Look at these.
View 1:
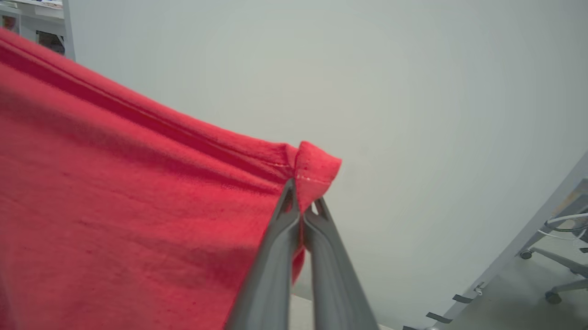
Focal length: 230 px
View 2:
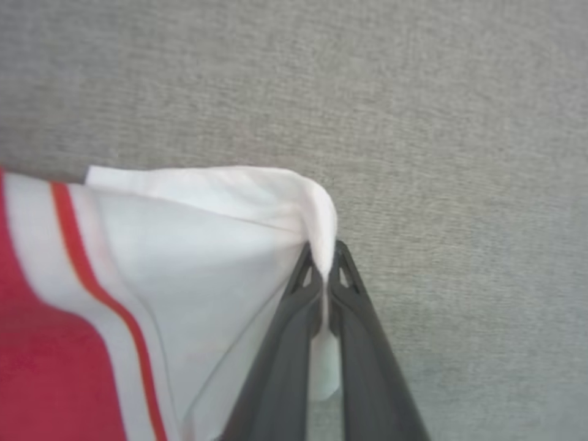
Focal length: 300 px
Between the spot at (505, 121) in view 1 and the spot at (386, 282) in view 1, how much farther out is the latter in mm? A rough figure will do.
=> Estimated 186 millimetres.
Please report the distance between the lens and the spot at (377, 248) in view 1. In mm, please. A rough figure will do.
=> Roughly 508 millimetres from the viewpoint.
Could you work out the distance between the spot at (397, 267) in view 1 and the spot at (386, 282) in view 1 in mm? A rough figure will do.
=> roughly 57 millimetres
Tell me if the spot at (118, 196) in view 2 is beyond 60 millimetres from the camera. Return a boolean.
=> true
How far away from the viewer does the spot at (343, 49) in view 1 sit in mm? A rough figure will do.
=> Around 385 millimetres.
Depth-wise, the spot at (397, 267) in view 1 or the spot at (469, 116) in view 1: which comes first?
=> That's the spot at (469, 116) in view 1.
